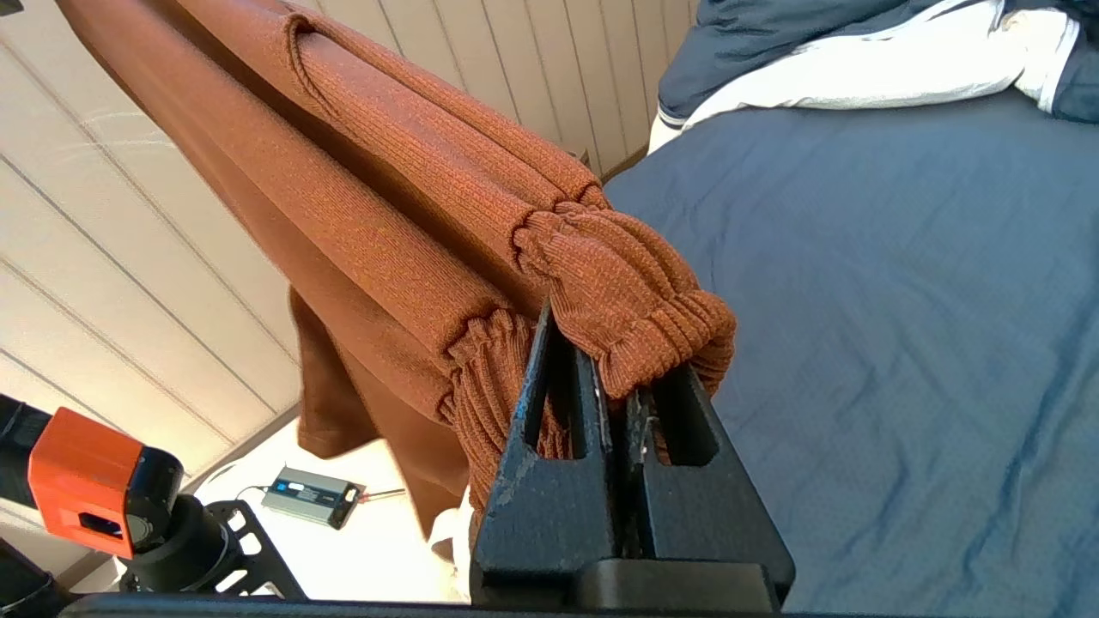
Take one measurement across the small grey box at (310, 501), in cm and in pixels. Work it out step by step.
Real span ≈ 10.6 cm
Endpoints: (305, 519), (319, 474)
Span in pixels = √((319 − 305)² + (519 − 474)²) = 47 px
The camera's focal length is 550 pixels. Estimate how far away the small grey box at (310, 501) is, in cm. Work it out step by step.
Depth = focal length × real span / span in pixels = 550 × 10.6 / 47 = 124.0 cm
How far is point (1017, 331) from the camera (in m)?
0.540
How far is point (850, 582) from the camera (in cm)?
43.5
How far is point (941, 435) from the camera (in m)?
0.499
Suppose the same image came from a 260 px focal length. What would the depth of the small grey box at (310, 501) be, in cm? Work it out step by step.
Depth = focal length × real span / span in pixels = 260 × 10.6 / 47 = 58.6 cm
